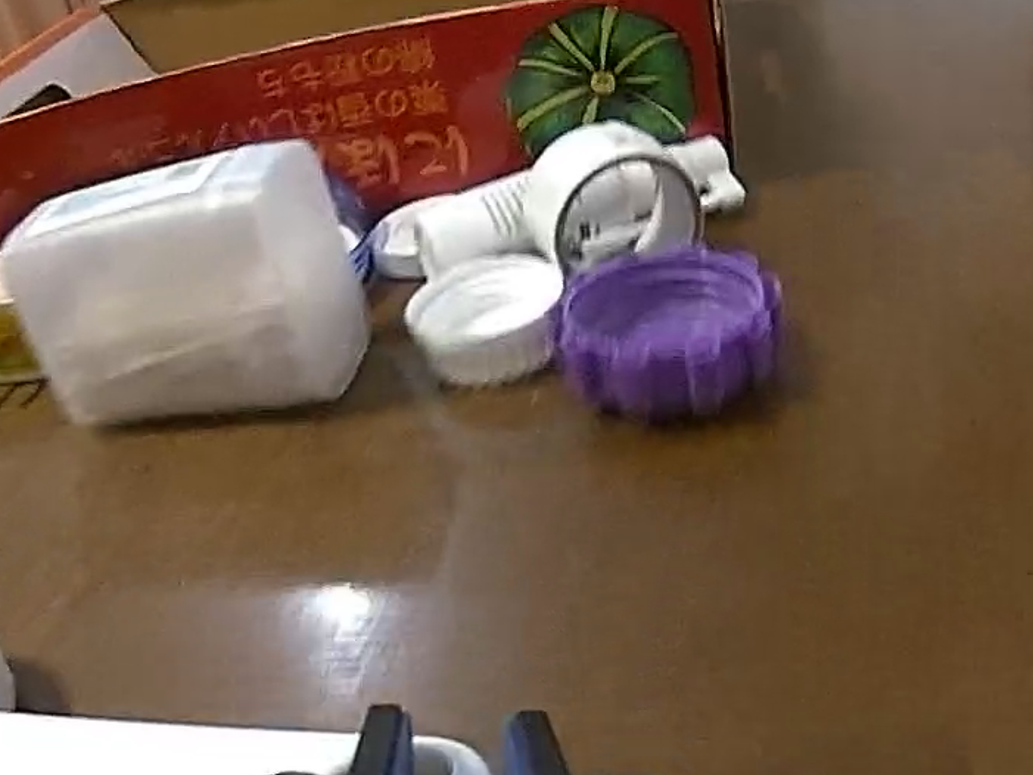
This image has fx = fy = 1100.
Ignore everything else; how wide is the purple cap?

5.0 cm

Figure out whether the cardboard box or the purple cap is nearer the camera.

the purple cap

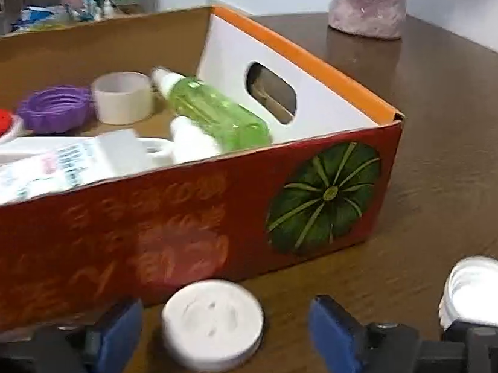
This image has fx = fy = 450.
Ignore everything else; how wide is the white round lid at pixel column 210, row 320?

3.9 cm

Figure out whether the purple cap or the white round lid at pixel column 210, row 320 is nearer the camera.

the white round lid

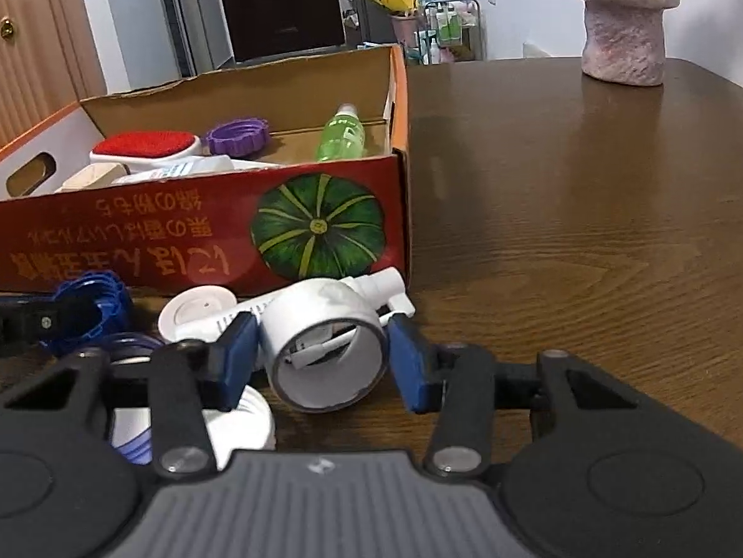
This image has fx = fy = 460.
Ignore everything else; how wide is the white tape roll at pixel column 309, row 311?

3.9 cm

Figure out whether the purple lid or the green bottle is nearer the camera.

the green bottle

